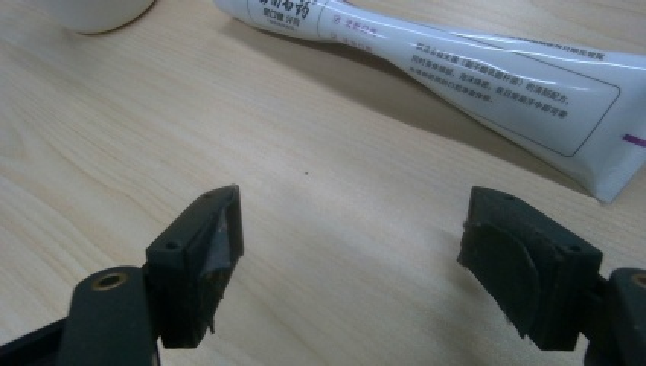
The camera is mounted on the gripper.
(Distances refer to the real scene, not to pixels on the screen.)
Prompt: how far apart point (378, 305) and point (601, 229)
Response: About 8.0 cm

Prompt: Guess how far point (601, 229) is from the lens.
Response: About 11.2 cm

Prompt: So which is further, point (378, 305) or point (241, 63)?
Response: Point (241, 63)

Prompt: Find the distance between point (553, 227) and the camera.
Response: About 6.9 cm

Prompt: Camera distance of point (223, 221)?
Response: About 8.4 cm

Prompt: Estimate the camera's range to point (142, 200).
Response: About 14.4 cm

